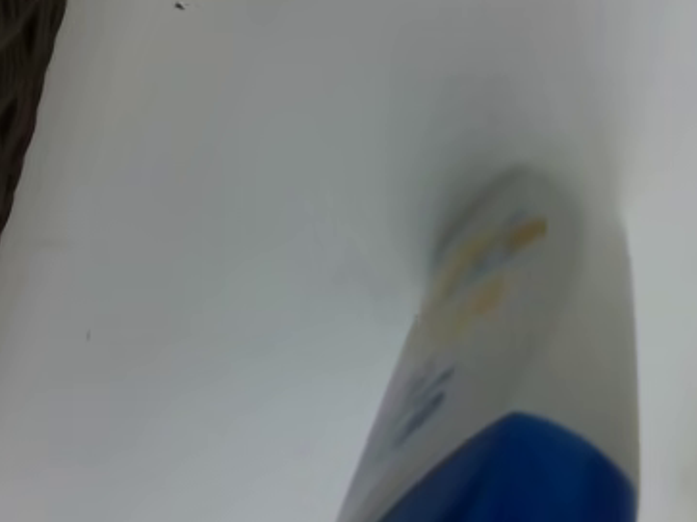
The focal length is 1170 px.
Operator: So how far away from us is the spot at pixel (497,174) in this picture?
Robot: Roughly 11.4 in.
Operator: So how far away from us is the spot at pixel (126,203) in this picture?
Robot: Roughly 12.3 in.
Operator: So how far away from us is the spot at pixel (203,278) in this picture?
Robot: Roughly 12.4 in.
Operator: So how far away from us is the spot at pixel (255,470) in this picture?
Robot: Roughly 13.2 in.
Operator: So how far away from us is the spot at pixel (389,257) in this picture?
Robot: Roughly 11.9 in.
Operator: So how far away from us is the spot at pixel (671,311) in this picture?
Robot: Roughly 11.5 in.
